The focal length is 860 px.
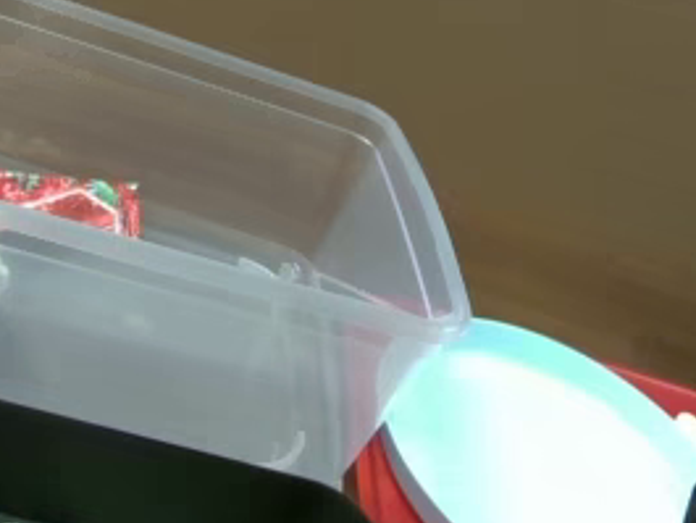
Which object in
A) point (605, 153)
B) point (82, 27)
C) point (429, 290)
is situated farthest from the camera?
point (605, 153)

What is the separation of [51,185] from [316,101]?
5.40 inches

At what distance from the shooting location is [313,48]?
590mm

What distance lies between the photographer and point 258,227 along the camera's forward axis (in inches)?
17.77

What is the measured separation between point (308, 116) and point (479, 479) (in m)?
0.185

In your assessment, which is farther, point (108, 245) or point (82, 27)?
point (82, 27)

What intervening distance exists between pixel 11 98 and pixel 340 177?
16.6cm

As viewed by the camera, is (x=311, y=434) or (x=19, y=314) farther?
(x=311, y=434)

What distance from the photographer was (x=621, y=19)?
0.602m

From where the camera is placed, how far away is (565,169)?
2.180 feet

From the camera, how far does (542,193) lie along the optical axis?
0.674 m

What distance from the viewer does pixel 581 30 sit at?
0.604 metres

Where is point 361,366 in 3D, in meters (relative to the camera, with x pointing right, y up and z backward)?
(0.004, -0.034, -0.285)

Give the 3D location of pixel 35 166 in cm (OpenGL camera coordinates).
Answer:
(-15.8, 4.8, -41.7)

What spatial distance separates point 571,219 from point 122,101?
15.99 inches

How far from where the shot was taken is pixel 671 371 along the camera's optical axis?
0.567 m

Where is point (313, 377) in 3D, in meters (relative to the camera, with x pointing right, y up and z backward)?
(-0.012, -0.038, -0.287)

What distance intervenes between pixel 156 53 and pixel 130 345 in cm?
17.5

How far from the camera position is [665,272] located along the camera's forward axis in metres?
0.710

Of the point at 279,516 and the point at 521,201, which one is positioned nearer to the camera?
the point at 279,516

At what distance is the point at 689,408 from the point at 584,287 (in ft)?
0.446

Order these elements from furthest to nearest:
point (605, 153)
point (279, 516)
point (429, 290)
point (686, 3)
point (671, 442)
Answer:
point (605, 153) → point (686, 3) → point (671, 442) → point (429, 290) → point (279, 516)

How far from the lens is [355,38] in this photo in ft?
1.936
